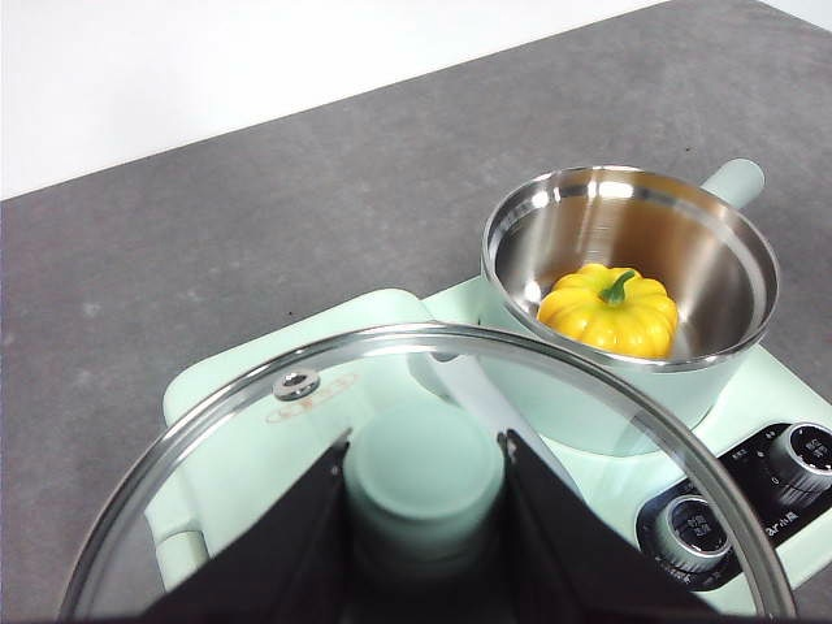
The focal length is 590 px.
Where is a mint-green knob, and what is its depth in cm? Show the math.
Position in the image: (423, 464)
Opposite edges: (423, 401), (423, 576)
Span in pixels = 576 - 401 = 175 px
Actual span: about 3.2 cm
Depth = focal length * actual span / span in pixels = 590 * 3.2 / 175 = 10.8 cm
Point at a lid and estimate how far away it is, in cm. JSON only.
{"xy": [385, 447], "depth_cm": 10.8}
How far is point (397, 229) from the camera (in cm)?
55.5
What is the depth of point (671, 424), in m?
0.16
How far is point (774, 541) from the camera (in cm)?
30.4
